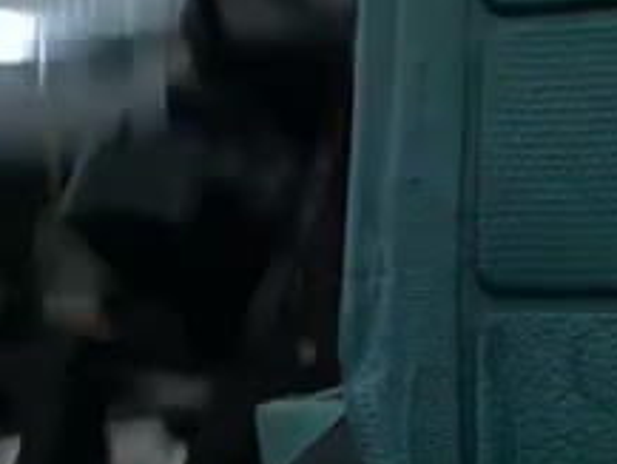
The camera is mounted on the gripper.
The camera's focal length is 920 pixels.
- Give me the depth of the spot at (365, 411). Answer in centimeters. A rough figure will do. Reply in plain English.
- The camera sees the spot at (365, 411) at a depth of 8 centimeters.
- Could you estimate how far the spot at (203, 186) is from the camera? Answer in centimeters. A rough figure will do. Reply in plain English.
- The camera sees the spot at (203, 186) at a depth of 29 centimeters.
- The spot at (405, 169) and the spot at (7, 55): which of them is farther from the lens? Reply in plain English.
- Of the spot at (405, 169) and the spot at (7, 55), the more remote from the camera is the spot at (7, 55).
- Along the viewing direction, how far away is the spot at (584, 66)? Answer in centimeters. A rough figure will do. Reply in plain English.
- The distance from the camera to the spot at (584, 66) is 8 centimeters.
